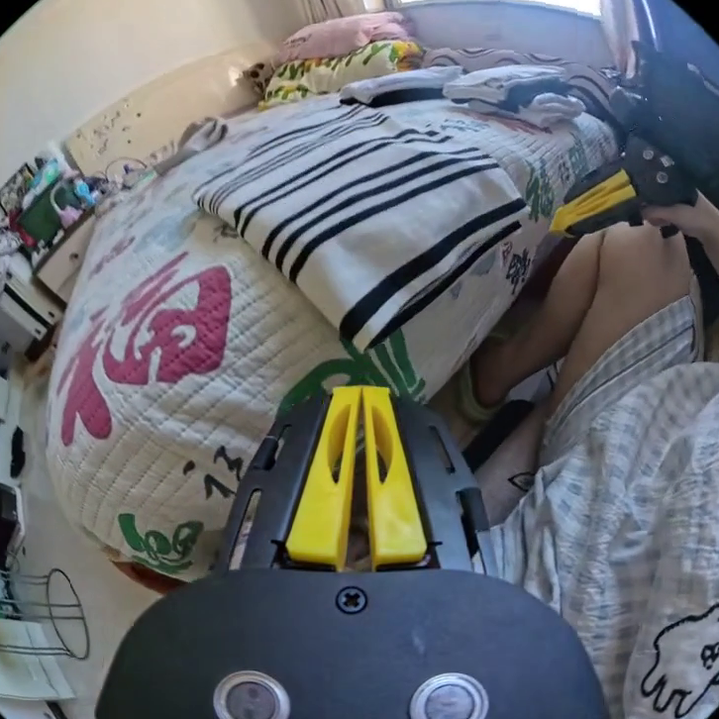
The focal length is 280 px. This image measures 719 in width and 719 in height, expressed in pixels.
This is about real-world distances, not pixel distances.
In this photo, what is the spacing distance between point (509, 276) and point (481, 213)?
0.196 metres

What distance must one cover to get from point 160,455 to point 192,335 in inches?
3.60

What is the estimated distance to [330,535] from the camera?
60 millimetres

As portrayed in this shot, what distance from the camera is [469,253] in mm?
258

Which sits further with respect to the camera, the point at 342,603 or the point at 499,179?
the point at 499,179

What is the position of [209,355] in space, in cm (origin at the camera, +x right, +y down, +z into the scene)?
(-11.0, -0.5, 18.7)

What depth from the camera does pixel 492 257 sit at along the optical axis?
0.338 m

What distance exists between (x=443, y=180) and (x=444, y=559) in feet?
1.001

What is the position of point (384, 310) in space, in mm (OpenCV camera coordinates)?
(19, -37, 207)

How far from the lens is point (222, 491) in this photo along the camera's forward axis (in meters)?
0.181

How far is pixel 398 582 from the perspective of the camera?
44 millimetres

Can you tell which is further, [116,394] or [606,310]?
[606,310]

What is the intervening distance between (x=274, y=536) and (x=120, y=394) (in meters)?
0.183

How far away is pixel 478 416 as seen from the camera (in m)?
0.527

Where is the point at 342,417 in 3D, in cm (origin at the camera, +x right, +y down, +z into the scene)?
(-0.7, 2.2, 10.4)

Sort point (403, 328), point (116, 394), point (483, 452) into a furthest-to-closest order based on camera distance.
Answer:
point (483, 452)
point (403, 328)
point (116, 394)

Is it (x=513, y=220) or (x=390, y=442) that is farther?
(x=513, y=220)

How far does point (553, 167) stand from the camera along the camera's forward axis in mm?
370

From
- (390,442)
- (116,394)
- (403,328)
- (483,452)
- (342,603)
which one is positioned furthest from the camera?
(483,452)

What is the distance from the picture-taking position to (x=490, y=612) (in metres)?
0.037

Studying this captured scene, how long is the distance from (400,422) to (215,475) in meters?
0.159

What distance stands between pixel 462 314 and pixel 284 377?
23.4cm

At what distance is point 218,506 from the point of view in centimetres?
18.1
